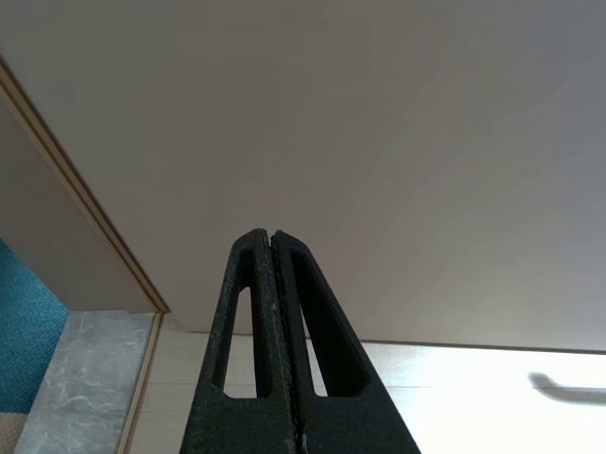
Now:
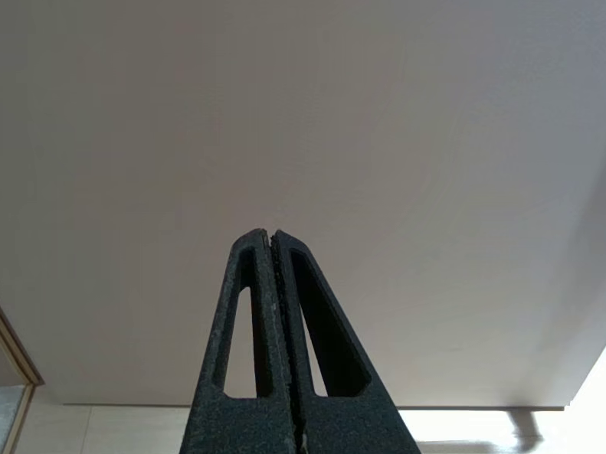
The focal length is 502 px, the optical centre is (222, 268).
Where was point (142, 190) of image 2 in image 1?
[258, 132]
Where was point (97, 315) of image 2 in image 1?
[218, 254]
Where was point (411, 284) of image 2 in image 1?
[571, 223]
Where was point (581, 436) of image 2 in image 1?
out of view
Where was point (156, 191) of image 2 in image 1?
[273, 132]
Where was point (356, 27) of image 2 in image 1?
out of view
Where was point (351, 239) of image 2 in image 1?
[497, 175]
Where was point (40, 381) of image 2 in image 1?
[167, 309]
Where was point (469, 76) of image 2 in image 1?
out of view
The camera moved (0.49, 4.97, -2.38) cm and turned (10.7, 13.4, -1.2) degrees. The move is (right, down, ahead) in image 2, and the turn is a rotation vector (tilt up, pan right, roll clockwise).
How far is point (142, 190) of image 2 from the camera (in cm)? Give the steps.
Same point in image 1: (258, 132)
Lens distortion: small
Without the rotation = (258, 132) rotated by (-10.7, -13.4, 1.2) degrees = (142, 228)
Shift in y = 228 - 190 = 38 px
Pixels from centre = 228 - 268 = -40 px
Depth = (focal length * move down - pixels from centre * move ahead) / shift = (502 * 4.97 - (-40) * (-2.38)) / 38 = (2494.94 - 95.2) / 38 = 2399.74 / 38 = 63.2 cm
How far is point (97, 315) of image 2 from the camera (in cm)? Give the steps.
Same point in image 1: (218, 254)
Lens distortion: small
Without the rotation = (218, 254) rotated by (-10.7, -13.4, 1.2) degrees = (96, 349)
Shift in y = 349 - 315 = 34 px
Pixels from centre = 349 - 268 = 81 px
Depth = (focal length * move down - pixels from centre * move ahead) / shift = (502 * 4.97 - 81 * (-2.38)) / 34 = (2494.94 - (-192.78)) / 34 = 2687.72 / 34 = 79.1 cm
